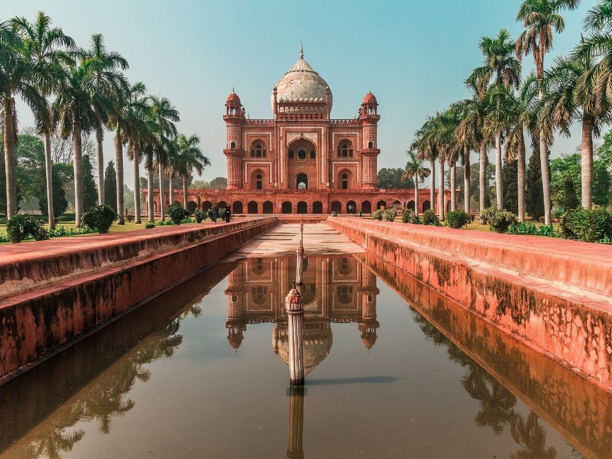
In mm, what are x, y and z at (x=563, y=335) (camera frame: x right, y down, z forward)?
(2659, 1093, 4683)

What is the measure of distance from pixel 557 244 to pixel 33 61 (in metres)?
23.2

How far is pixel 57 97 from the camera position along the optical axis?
2186cm

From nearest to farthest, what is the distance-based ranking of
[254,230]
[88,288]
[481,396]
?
[481,396] → [88,288] → [254,230]

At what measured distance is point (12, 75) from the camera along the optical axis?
18.8 meters

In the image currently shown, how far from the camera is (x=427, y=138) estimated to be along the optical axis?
3594 centimetres

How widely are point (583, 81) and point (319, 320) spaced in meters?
16.3

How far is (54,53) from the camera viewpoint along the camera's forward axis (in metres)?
22.1

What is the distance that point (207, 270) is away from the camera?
1235 centimetres

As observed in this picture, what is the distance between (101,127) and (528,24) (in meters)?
23.1

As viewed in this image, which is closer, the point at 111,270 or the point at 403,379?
the point at 403,379

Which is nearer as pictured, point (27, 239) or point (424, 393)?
point (424, 393)

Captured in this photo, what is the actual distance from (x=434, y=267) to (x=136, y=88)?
25922 millimetres

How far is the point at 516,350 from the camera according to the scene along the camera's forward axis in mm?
5231

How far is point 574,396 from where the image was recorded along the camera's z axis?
398 centimetres

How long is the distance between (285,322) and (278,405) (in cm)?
289

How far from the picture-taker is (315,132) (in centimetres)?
6224

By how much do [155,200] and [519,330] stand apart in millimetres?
58113

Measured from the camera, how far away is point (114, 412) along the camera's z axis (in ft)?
12.3

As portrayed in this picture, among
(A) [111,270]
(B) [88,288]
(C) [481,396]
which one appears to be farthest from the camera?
(A) [111,270]

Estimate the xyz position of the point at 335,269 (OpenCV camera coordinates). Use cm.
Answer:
(79, 107, 1196)

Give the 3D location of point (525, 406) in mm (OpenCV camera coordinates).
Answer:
(1905, 1539, 3933)

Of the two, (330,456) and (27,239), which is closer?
(330,456)
